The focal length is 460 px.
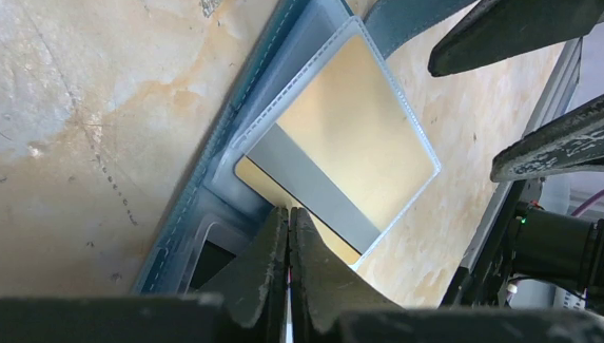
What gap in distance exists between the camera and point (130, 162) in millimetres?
108

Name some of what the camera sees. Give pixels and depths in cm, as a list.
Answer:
- tan-orange credit card [351,134]: 15.0 cm

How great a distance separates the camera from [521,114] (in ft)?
1.347

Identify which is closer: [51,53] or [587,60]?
[51,53]

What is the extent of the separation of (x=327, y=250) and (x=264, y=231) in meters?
0.022

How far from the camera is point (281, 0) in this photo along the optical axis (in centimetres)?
13.8

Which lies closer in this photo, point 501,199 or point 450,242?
point 450,242

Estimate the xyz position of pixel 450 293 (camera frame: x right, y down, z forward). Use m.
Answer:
(0.111, 0.091, 0.346)

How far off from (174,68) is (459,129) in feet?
0.714

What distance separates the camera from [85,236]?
10.3 centimetres

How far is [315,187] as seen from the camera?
15.1 centimetres

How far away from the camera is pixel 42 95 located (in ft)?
0.293

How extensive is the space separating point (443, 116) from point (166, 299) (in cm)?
24.8

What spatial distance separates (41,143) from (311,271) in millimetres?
61

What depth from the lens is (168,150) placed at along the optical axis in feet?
0.381

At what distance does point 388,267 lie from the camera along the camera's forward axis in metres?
0.242

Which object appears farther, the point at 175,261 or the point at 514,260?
the point at 514,260

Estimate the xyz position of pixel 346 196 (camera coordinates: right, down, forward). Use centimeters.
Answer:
(1.6, 0.9, 16.4)
